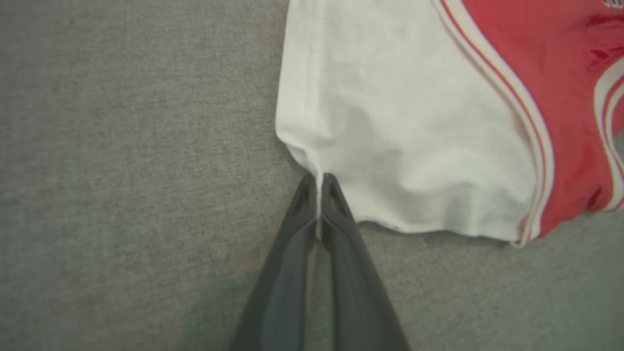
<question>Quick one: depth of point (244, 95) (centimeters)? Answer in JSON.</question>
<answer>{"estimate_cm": 10.8}</answer>
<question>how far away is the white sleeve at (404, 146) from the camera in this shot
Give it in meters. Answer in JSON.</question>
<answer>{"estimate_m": 0.093}</answer>
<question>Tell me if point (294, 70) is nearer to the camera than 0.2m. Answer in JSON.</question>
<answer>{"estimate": true}</answer>
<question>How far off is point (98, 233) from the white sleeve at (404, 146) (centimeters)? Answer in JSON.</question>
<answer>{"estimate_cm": 11.4}</answer>
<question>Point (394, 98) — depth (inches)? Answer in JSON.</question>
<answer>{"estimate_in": 3.9}</answer>
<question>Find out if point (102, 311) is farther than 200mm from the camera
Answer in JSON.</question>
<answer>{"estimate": false}</answer>
